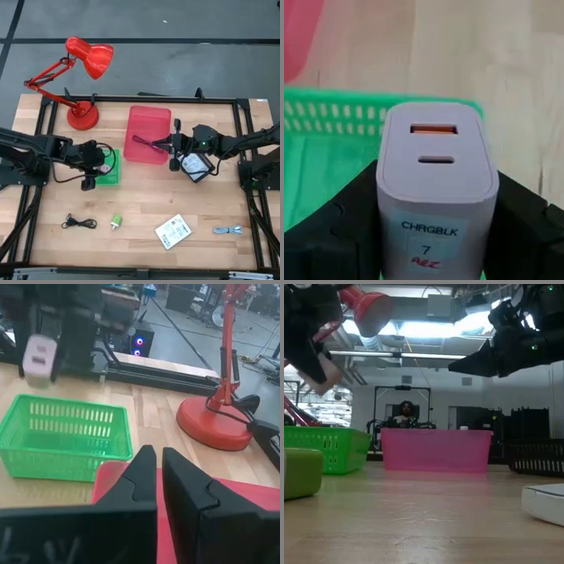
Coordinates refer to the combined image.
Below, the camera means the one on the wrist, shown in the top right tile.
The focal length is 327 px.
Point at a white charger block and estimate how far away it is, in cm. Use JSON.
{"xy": [438, 188], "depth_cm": 7.0}
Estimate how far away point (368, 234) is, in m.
0.068
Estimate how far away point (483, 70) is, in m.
0.249
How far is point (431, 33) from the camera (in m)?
0.256
